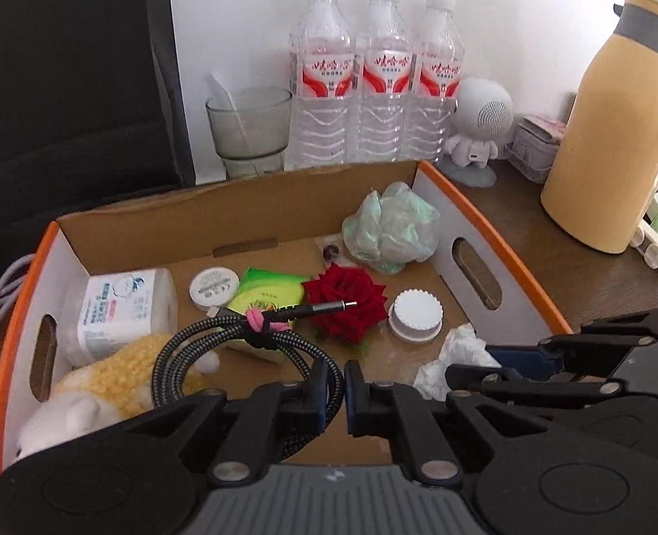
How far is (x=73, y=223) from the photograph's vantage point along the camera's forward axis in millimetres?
234

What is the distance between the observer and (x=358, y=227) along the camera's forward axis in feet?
0.917

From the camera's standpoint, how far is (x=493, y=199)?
392 mm

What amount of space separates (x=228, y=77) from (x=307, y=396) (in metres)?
0.344

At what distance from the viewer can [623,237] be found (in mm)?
317

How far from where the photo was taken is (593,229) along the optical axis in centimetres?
32.3

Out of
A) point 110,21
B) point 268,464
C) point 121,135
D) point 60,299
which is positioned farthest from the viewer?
point 121,135

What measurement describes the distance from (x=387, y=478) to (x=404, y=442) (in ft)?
0.052

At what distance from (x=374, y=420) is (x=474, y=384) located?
0.283ft

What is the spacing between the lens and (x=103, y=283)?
0.216 m

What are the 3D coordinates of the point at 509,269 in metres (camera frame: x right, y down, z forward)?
(0.118, 0.001, 0.212)

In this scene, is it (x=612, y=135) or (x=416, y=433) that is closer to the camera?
(x=416, y=433)

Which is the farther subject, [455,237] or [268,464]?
[455,237]

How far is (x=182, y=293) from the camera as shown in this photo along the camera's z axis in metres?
0.267

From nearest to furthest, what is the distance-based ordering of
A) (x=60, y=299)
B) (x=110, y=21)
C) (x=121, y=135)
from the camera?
(x=110, y=21)
(x=60, y=299)
(x=121, y=135)

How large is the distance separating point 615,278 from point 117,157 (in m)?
0.507

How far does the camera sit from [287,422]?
89mm

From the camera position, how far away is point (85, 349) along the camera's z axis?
187 mm

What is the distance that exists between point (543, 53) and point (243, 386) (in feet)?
1.796

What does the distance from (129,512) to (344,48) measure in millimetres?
355

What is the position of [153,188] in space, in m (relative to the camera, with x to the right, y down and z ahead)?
(-0.150, -0.068, 0.273)

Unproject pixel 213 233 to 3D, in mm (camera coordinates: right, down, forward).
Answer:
(-97, -29, 286)

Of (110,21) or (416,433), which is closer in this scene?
(416,433)
